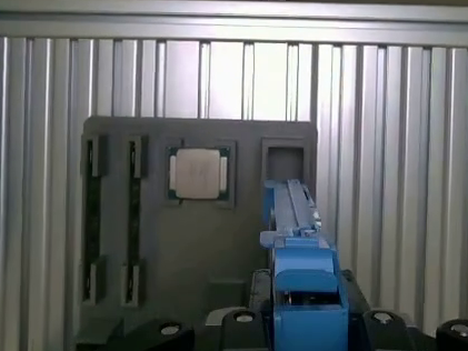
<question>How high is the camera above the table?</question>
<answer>390 millimeters</answer>
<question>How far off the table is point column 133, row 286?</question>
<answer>21 millimeters</answer>
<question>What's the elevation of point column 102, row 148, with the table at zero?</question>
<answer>19 millimeters</answer>
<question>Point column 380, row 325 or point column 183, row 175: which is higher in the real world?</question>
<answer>point column 380, row 325</answer>
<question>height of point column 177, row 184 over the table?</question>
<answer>19 millimeters</answer>
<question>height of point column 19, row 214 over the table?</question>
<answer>0 millimeters</answer>
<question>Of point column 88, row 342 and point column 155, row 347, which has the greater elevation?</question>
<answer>point column 155, row 347</answer>
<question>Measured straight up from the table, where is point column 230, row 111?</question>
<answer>0 millimeters</answer>
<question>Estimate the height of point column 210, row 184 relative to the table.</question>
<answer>20 millimeters</answer>
